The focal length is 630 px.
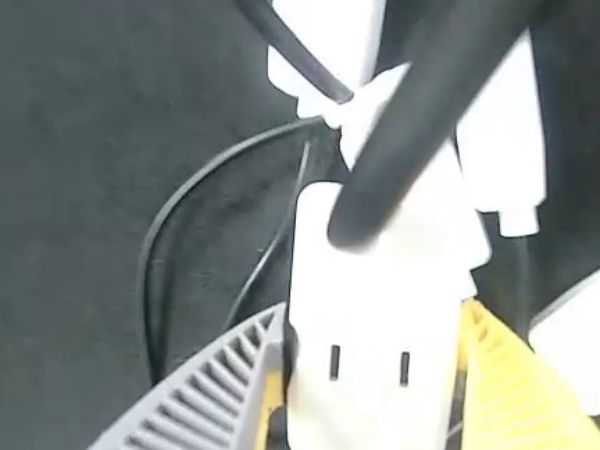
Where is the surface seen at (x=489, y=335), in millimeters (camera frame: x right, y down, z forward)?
(35, 21, 116)

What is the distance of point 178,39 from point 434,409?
0.149 m

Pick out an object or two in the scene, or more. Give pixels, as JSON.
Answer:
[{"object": "thick black cable", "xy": [439, 111]}]

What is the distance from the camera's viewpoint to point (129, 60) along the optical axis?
0.217 m

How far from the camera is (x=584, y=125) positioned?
0.565ft

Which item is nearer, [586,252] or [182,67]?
[586,252]

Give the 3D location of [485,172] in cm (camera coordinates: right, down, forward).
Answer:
(4.7, -1.3, 15.9)

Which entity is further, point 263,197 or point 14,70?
point 14,70

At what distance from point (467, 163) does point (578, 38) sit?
0.051 m

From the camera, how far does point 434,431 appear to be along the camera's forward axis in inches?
4.55

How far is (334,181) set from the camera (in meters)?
0.196

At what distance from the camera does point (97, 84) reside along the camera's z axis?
0.221 m

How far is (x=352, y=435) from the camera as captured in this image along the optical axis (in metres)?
0.118

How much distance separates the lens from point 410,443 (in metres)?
0.116

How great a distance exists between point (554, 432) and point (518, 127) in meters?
0.086

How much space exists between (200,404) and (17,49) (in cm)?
18.0

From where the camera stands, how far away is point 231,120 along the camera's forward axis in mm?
207

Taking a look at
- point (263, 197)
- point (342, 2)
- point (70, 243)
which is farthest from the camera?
point (70, 243)
